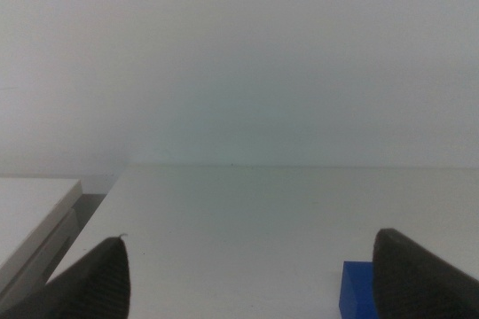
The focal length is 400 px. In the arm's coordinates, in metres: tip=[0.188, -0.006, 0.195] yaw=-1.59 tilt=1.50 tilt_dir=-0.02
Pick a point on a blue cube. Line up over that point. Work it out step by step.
Blue cube: at (357, 289)
Going straight down, the gripper lands: below the image
Error right in the image ≈ 0.099 m
Error up in the image ≈ 0.157 m
Image right, in the arm's axes = (cos(yaw), sin(yaw)) = (cos(-1.59), sin(-1.59)) = (-0.019, -1.000)
Image up, in the arm's axes = (-sin(yaw), cos(yaw)) = (1.000, -0.019)
Move = error right * image right + error up * image up = 0.099 * (-0.019, -1.000) + 0.157 * (1.000, -0.019) = (0.155, -0.102) m
Goal = tip + move = (0.188, -0.006) + (0.155, -0.102) = (0.343, -0.108) m
Distance to move = sqrt(0.155^2 + (-0.102)^2) = 0.186 m
Lined up already (within 0.02 m)? 0.186 >= 0.02, so no
